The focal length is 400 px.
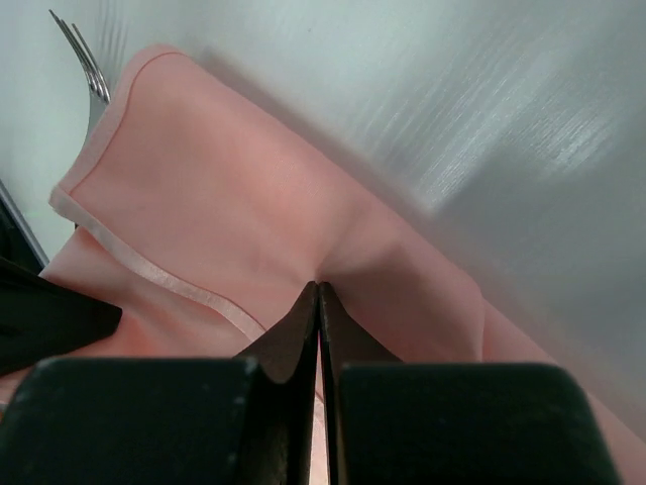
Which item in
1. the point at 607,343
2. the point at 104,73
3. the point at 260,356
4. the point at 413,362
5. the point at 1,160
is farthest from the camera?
the point at 1,160

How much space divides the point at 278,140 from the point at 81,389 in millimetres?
122

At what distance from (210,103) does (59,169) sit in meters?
0.191

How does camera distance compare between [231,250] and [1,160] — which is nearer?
[231,250]

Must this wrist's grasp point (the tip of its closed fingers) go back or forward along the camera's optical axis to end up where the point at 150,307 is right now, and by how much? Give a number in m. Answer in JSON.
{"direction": "forward", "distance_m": 0.032}

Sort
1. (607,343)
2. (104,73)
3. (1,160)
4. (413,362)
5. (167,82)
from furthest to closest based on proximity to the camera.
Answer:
(1,160)
(104,73)
(167,82)
(413,362)
(607,343)

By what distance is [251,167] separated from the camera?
0.152 meters

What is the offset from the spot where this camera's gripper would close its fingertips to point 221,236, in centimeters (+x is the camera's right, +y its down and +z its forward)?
(-4.1, -2.0, 1.8)

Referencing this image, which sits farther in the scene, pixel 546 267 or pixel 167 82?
pixel 167 82

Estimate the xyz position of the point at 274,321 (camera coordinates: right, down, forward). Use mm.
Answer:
(-21, 33, 163)

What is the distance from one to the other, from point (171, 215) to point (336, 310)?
0.338ft

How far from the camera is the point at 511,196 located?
0.340ft

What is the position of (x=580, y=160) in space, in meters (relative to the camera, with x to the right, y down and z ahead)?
(0.061, -0.019, 0.092)

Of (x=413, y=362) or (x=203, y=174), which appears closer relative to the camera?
(x=413, y=362)

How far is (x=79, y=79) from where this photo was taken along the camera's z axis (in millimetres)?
227

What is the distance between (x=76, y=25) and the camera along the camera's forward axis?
0.701ft

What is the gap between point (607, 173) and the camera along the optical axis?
0.295 feet

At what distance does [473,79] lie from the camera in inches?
4.02

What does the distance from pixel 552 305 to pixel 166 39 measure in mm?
181

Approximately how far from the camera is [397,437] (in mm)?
29

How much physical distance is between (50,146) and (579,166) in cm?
31.7

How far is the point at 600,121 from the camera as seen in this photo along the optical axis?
88 mm

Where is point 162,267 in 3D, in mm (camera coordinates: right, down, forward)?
(-74, 11, 180)

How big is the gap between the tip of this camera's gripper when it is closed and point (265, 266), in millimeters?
25

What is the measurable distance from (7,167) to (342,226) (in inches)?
14.06

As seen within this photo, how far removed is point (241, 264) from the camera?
6.52 inches

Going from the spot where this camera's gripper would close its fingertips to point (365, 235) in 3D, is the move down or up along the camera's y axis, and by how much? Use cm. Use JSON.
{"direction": "up", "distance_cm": 2.0}
